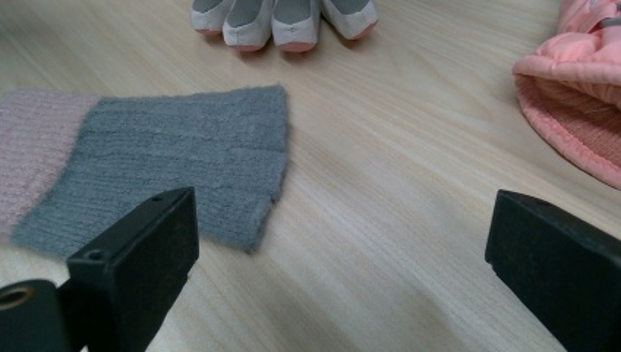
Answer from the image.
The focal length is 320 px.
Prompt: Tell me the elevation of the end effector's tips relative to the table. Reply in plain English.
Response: The tips are 0.030 m up.

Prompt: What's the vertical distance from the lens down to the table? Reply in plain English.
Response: It's 0.128 m up.

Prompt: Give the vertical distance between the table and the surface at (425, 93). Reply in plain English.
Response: Its height is 0.000 m.

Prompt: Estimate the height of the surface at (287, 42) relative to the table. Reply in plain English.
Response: Its height is 0.020 m.

